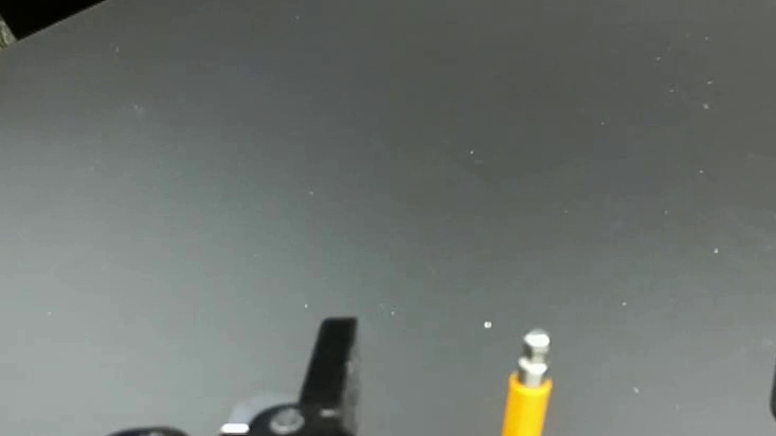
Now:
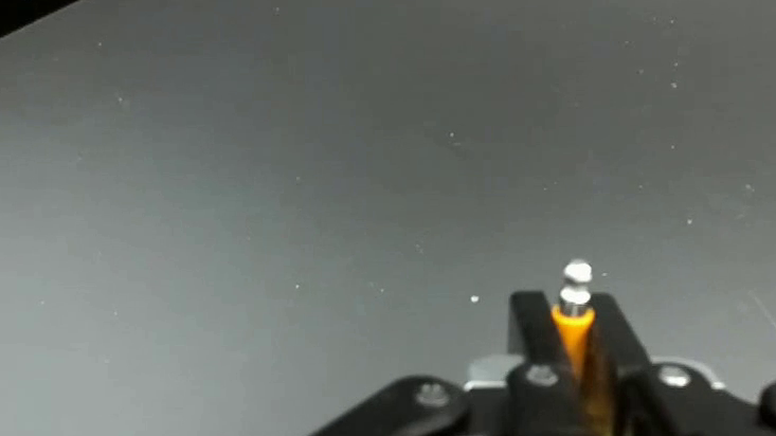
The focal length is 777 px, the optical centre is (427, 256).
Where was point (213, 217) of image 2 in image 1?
[223, 232]
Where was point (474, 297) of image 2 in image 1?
[487, 323]
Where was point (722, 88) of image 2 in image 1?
[755, 111]
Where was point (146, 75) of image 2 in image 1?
[162, 83]
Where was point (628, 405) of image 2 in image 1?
on the gripper
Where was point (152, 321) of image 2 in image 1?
[158, 338]
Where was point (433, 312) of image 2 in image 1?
[443, 339]
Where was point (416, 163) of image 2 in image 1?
[433, 182]
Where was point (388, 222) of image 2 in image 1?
[401, 243]
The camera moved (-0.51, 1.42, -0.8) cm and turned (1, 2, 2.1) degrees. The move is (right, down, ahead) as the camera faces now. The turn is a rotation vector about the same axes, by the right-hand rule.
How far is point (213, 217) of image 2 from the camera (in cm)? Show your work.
Match in image 1: (223, 232)
Lens distortion: small
Corrected for the turn = (223, 232) rotated by (-1, -2, -2.1) degrees = (193, 253)
Disparity in y = 253 - 217 = 36 px
Pixels from centre = 253 - 256 = -3 px
Depth = (focal length * move down - pixels from centre * move ahead) / disparity = (777 * 1.42 - (-3) * (-0.8)) / 36 = (1103.34 - 2.4) / 36 = 1100.94 / 36 = 30.6 cm
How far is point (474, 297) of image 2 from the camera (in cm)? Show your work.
Match in image 1: (487, 323)
Lens distortion: small
Corrected for the turn = (487, 323) rotated by (-1, -2, -2.1) degrees = (463, 335)
Disparity in y = 335 - 297 = 38 px
Pixels from centre = 335 - 256 = 79 px
Depth = (focal length * move down - pixels from centre * move ahead) / disparity = (777 * 1.42 - 79 * (-0.8)) / 38 = (1103.34 - (-63.2)) / 38 = 1166.54 / 38 = 30.7 cm
